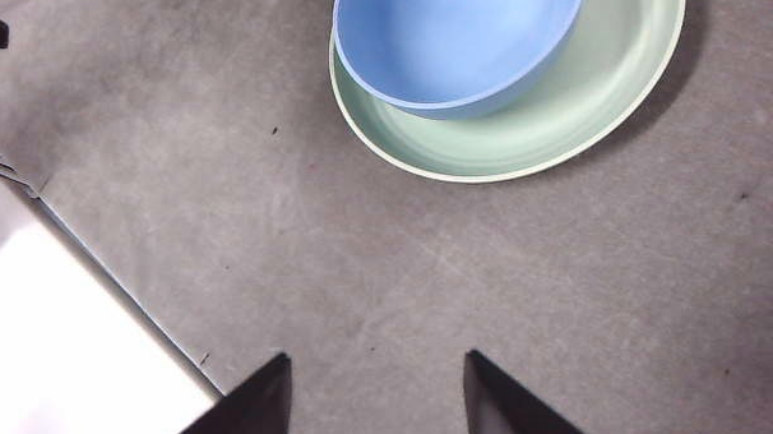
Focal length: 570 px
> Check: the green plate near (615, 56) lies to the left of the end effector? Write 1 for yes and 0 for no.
0
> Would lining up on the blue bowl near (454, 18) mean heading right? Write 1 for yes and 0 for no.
1
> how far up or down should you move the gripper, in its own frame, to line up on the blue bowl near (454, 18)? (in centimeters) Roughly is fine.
up 7cm
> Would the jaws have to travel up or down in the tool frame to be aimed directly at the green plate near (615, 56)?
up
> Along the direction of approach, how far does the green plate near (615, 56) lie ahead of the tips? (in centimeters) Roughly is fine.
around 22cm
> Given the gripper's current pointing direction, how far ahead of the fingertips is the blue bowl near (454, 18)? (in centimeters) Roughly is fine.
around 27cm
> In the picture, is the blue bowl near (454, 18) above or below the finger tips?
above
